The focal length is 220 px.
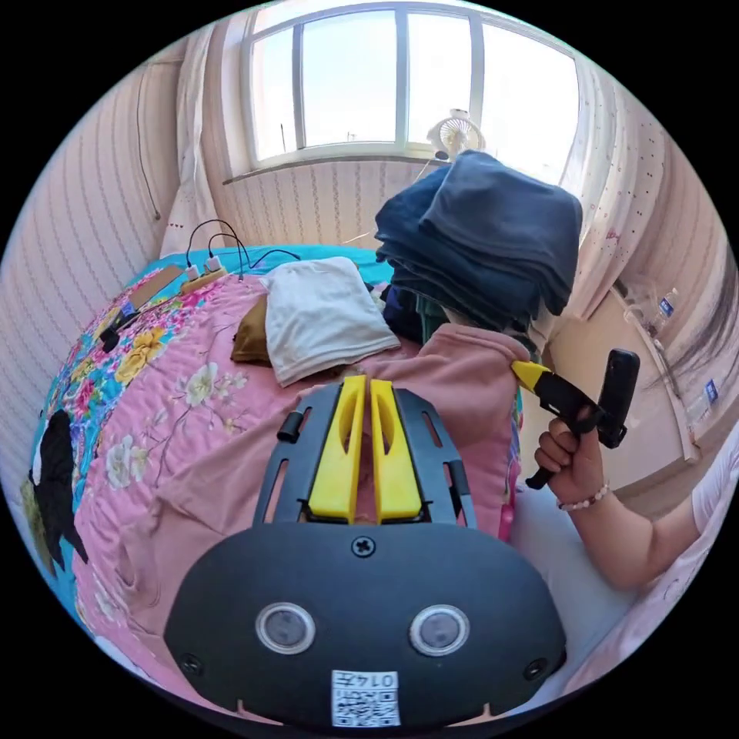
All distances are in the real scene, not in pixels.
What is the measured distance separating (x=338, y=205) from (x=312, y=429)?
1.281m

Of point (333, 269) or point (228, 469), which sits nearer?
point (228, 469)

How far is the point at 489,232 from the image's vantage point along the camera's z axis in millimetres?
199

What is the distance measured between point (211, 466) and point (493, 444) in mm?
438

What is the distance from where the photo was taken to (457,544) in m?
0.045

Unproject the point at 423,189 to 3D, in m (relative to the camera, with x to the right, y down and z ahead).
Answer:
(0.068, -0.243, 0.212)

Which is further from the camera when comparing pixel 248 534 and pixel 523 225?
pixel 523 225

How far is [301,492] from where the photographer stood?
63mm

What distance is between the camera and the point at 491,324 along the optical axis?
24.6 centimetres

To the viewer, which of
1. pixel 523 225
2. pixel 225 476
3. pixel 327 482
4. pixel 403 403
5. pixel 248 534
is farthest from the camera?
pixel 225 476

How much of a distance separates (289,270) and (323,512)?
51.0cm

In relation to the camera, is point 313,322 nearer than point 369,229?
Yes

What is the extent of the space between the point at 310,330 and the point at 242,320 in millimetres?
162

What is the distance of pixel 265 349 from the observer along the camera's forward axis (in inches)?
14.34

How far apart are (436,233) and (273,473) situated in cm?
27.5

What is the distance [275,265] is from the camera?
59.1cm

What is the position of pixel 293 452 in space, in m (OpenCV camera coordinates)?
(-0.030, 0.028, 0.077)

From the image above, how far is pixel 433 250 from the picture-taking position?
0.227 meters

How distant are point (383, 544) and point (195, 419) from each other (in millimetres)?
407

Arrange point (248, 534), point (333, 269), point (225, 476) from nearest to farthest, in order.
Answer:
1. point (248, 534)
2. point (225, 476)
3. point (333, 269)

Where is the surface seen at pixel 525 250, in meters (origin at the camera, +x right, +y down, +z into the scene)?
(0.174, -0.144, 0.182)

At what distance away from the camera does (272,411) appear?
326mm

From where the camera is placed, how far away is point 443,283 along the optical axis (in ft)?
0.813
